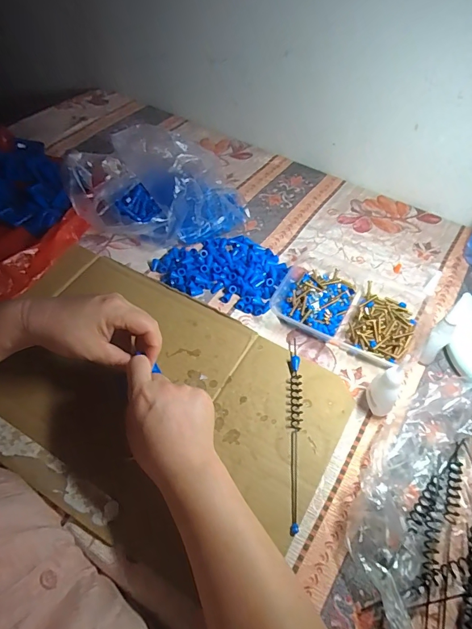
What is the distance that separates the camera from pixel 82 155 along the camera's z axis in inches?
19.31

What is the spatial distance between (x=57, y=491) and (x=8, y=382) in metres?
0.133

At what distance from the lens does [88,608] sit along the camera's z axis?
263 millimetres

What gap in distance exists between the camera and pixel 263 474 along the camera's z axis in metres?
0.367

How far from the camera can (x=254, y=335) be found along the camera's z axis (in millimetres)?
460

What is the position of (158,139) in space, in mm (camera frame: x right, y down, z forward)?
(-96, -217, 507)

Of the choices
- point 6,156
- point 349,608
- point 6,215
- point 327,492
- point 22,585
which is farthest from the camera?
point 6,156

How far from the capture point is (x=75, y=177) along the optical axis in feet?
1.625

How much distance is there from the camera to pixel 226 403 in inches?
16.13

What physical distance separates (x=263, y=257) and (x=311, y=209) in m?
0.136

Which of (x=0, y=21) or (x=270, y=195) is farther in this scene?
(x=0, y=21)

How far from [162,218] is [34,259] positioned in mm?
171

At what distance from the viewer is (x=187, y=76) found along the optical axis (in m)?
0.826

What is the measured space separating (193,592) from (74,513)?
0.124 meters

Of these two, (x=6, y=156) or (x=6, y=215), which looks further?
(x=6, y=156)

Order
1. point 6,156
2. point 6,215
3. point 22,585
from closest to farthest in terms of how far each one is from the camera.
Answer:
point 22,585, point 6,215, point 6,156

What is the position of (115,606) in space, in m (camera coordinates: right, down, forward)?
(-0.087, 0.209, 0.282)

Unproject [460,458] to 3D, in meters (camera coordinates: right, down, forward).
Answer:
(0.213, 0.137, 0.376)

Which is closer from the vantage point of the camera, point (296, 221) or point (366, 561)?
point (366, 561)

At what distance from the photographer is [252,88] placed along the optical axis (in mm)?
804

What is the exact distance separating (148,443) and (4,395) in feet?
0.641

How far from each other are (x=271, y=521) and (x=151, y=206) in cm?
44.2

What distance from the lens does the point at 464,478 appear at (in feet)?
1.196
